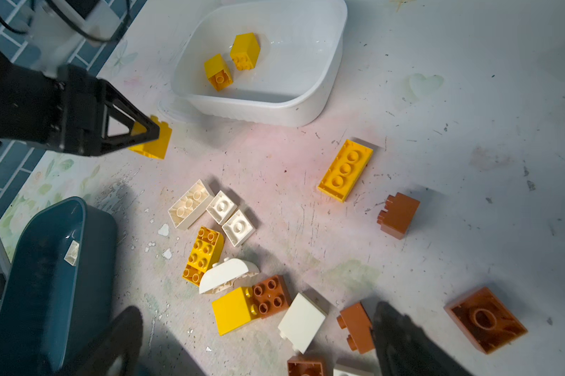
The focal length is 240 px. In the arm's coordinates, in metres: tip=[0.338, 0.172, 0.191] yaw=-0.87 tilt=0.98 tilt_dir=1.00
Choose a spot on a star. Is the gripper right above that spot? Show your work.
Star: pixel (402, 1)
Where the gripper would land: (318, 307)
Offset right in the picture ≈ 0.157 m
Offset up in the picture ≈ 0.355 m
Picture right, in the arm's axes = (cos(yaw), sin(yaw)) = (cos(-0.87), sin(-0.87)) = (0.645, -0.764)
Picture up, in the arm's axes = (-sin(yaw), cos(yaw)) = (0.764, 0.645)
Move = offset right * picture right + offset up * picture up = 0.157 * (0.645, -0.764) + 0.355 * (0.764, 0.645) = (0.372, 0.109) m
Goal = tip + move = (0.338, 0.172) + (0.372, 0.109) = (0.710, 0.281) m
Distance to move = sqrt(0.372^2 + 0.109^2) = 0.388 m
Lined up (within 0.02 m)? 0.388 >= 0.02, so no
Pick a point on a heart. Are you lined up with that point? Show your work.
Heart: pixel (426, 83)
Where the gripper would land: (318, 307)
Offset right in the picture ≈ 0.150 m
Offset up in the picture ≈ 0.219 m
Picture right, in the arm's axes = (cos(yaw), sin(yaw)) = (cos(-0.87), sin(-0.87)) = (0.645, -0.764)
Picture up, in the arm's axes = (-sin(yaw), cos(yaw)) = (0.764, 0.645)
Move = offset right * picture right + offset up * picture up = 0.150 * (0.645, -0.764) + 0.219 * (0.764, 0.645) = (0.264, 0.027) m
Goal = tip + move = (0.338, 0.172) + (0.264, 0.027) = (0.602, 0.199) m
Distance to move = sqrt(0.264^2 + 0.027^2) = 0.265 m
Lined up (within 0.02 m)? 0.265 >= 0.02, so no
